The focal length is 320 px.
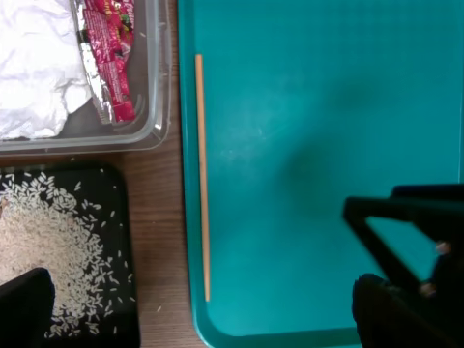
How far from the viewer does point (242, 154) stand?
311mm

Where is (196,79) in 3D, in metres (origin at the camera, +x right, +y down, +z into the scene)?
(-0.034, -0.090, 0.298)

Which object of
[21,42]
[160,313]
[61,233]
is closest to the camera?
[21,42]

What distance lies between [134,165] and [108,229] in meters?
0.067

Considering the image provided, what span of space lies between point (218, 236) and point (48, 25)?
241 millimetres

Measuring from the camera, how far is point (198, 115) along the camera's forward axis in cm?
29.9

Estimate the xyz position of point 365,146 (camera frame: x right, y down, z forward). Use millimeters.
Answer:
(133, -28, 329)

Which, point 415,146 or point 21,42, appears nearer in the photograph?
point 21,42

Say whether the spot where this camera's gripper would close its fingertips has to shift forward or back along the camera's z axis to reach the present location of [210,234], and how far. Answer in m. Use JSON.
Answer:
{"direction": "forward", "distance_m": 0.217}

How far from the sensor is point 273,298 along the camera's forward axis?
32.7 cm

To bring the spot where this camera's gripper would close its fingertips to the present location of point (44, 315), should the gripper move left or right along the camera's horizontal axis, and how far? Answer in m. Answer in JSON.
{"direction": "left", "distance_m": 0.045}

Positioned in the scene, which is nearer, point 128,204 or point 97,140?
point 97,140

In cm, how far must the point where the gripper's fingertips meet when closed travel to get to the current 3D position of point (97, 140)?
22.3

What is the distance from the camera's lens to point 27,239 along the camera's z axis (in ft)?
0.903

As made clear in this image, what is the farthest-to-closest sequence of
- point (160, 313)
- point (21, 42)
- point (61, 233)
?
point (160, 313), point (61, 233), point (21, 42)

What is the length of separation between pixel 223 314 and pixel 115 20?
11.67 inches

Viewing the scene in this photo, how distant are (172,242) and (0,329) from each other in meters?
0.245

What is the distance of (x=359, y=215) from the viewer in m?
0.181

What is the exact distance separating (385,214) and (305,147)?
0.162 meters

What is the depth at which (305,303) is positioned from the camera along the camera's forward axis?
333mm

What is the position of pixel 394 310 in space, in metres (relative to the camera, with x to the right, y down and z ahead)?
(0.039, 0.033, 0.079)

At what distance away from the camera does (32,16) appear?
24.5cm

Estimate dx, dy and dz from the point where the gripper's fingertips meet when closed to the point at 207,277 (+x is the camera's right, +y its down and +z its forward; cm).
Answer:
(-1.6, 6.9, 21.9)

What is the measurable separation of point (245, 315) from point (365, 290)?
0.258m

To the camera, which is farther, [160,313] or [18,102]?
[160,313]

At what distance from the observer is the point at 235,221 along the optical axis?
315 mm

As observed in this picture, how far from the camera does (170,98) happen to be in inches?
11.48
